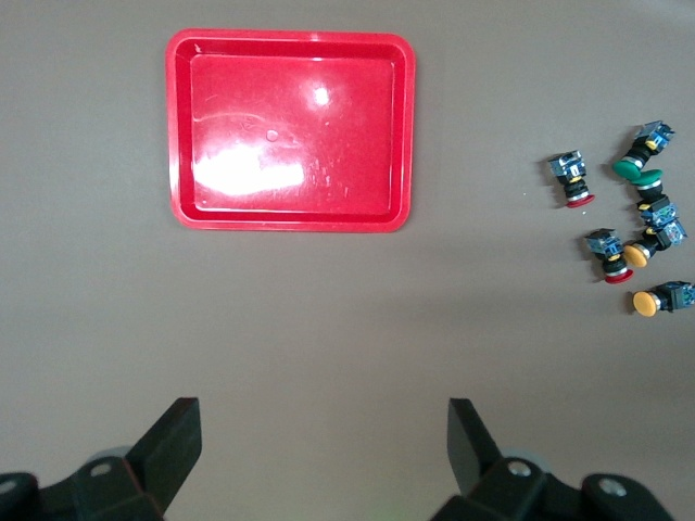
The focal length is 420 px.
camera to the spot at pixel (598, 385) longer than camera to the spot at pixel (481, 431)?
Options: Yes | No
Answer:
Yes
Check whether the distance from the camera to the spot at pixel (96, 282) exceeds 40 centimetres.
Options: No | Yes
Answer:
Yes
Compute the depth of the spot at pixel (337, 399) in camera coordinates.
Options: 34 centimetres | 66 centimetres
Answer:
66 centimetres
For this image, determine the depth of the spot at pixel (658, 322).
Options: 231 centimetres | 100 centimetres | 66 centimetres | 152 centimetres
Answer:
66 centimetres
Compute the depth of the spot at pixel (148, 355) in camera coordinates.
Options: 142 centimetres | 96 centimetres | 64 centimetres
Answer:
64 centimetres
